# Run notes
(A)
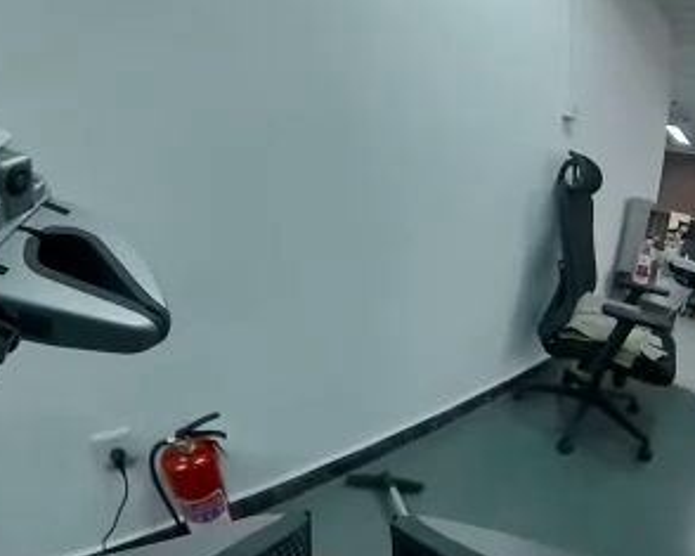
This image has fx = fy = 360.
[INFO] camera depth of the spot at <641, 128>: 1.922 m
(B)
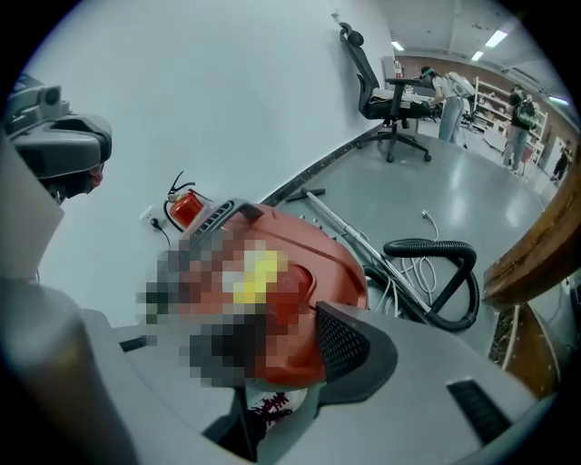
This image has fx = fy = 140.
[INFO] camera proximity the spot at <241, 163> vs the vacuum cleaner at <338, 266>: The vacuum cleaner at <338, 266>
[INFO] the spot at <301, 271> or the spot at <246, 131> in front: The spot at <301, 271>
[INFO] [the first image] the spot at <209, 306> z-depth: 0.758 m
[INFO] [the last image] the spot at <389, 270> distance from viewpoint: 0.431 m
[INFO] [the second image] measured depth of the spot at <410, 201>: 0.626 m
